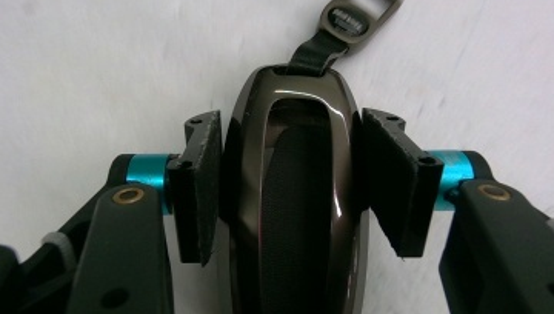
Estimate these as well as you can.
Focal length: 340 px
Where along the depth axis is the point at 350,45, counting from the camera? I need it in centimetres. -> 13.2 cm.
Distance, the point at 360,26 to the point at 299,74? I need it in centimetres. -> 4.5 cm.
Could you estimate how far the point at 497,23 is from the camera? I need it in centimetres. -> 15.2 cm.
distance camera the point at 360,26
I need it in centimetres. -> 13.4 cm.
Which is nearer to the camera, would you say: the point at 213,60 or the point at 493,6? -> The point at 213,60.
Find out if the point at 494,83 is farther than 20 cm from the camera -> No.
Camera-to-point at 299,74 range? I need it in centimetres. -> 10.8 cm.
